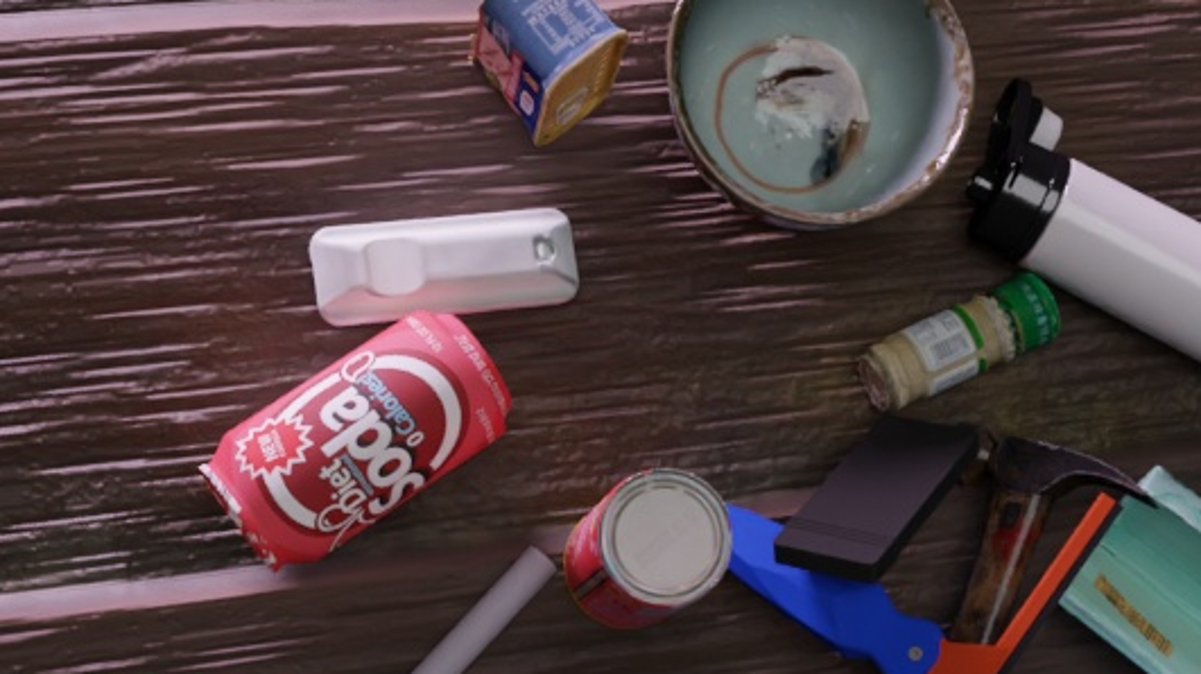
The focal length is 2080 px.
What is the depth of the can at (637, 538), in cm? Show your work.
Edge pixels: (564, 550), (731, 550)
True size ≈ 8.2 cm
Size in pixels = 731 - 564 = 167 px
Depth = focal length · true size / size in pixels = 2080 · 8.2 / 167 = 102.1 cm
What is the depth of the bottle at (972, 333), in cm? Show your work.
Edge pixels: (864, 387), (1056, 297)
True size ≈ 11.5 cm
Size in pixels = √((1056 - 864)² + (387 - 297)²) = 212 px
Depth = focal length · true size / size in pixels = 2080 · 11.5 / 212 = 112.8 cm
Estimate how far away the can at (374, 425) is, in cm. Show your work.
Edge pixels: (235, 521), (488, 352)
True size ≈ 15.0 cm
Size in pixels = √((488 - 235)² + (521 - 352)²) = 304 px
Depth = focal length · true size / size in pixels = 2080 · 15.0 / 304 = 102.6 cm
